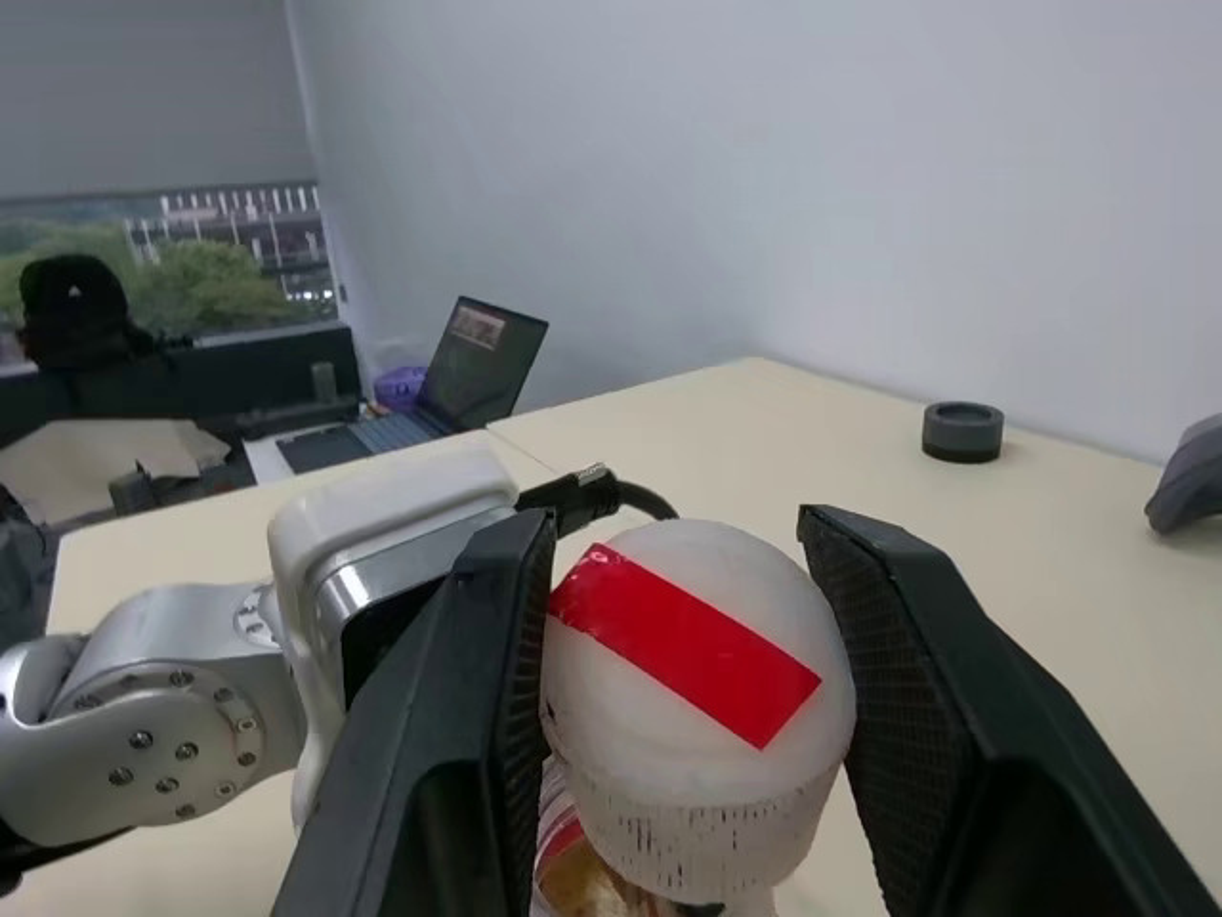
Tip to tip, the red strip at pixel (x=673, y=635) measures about 29 millimetres.
